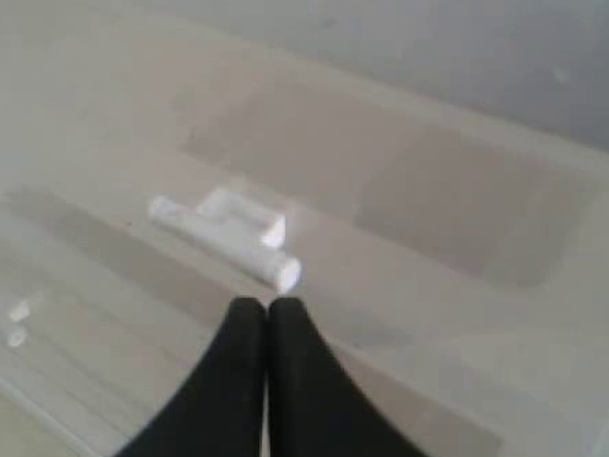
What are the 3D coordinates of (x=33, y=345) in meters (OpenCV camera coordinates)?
(-0.123, 0.053, 0.312)

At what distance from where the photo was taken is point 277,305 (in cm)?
11.4

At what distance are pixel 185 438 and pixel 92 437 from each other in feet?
0.737

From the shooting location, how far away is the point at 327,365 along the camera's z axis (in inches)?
3.70

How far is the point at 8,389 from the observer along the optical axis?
0.965ft

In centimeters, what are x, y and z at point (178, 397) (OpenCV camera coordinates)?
(-1.5, 2.1, 8.5)

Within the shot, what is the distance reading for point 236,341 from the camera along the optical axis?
99mm

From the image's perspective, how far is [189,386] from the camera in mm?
88

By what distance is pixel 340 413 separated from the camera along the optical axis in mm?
83

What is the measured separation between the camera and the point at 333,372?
0.092 meters

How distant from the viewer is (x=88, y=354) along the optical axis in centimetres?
30.9

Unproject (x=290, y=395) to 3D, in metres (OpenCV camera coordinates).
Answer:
(-0.002, 0.021, 0.087)

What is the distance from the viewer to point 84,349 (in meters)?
0.312
